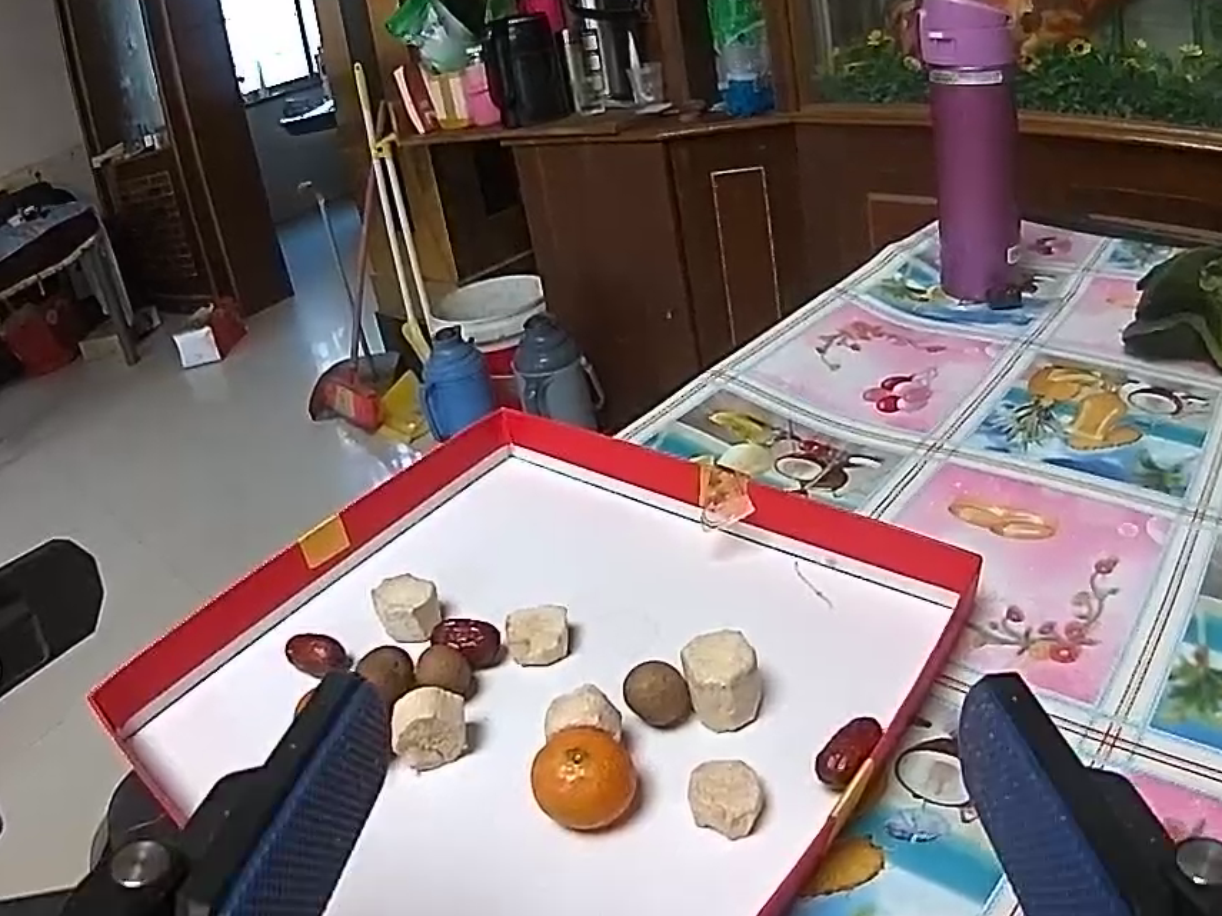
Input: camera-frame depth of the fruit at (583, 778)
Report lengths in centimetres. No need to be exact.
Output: 25 centimetres.
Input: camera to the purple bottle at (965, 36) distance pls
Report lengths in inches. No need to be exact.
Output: 20 inches.
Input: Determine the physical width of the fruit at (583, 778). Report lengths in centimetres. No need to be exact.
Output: 3 centimetres.
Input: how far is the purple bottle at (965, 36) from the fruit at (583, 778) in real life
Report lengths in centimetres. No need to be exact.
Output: 51 centimetres.
